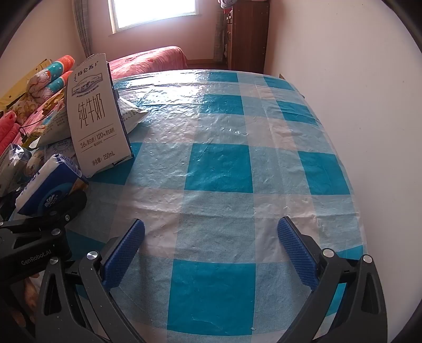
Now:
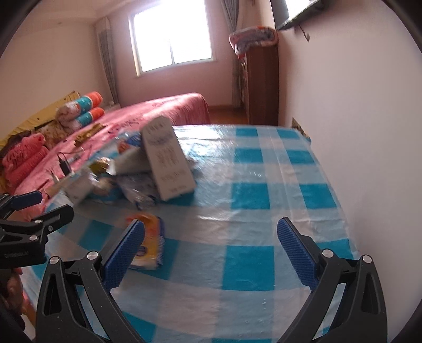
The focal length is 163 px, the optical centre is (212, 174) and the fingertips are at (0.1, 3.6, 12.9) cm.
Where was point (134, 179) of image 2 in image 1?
[58, 148]
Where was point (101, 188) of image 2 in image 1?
[29, 166]
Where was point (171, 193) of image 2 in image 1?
[93, 164]
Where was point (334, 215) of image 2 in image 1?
[347, 207]
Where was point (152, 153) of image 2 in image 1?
[72, 107]
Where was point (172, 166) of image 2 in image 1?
[96, 122]
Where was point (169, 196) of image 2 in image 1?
[93, 170]
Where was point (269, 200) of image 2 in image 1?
[252, 176]
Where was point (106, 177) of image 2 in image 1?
[38, 150]
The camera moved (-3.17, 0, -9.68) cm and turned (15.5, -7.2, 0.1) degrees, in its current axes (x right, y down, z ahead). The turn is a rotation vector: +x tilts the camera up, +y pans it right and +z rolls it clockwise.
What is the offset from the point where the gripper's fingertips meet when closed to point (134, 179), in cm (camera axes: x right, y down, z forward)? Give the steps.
In image 1: (58, 148)
Lens distortion: too large to triangulate
Depth by eye: about 24.5 cm
Right of the camera: about -12.7 cm
Down from the camera: about 0.7 cm
Offset = (right, down, depth) - fingertips = (-12.7, 0.7, 24.5) - (0.1, 3.6, 12.9) = (-12.8, -2.9, 11.6) cm
Is that point where the fingertips would close? no
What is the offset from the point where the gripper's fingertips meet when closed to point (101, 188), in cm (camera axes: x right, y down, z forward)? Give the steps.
In image 1: (29, 166)
Lens distortion: too large to triangulate
Depth by eye: about 23.3 cm
Right of the camera: about -19.1 cm
Down from the camera: about 2.4 cm
Offset = (right, down, depth) - fingertips = (-19.1, 2.4, 23.3) - (0.1, 3.6, 12.9) = (-19.2, -1.2, 10.4) cm
Is that point where the fingertips would close? no
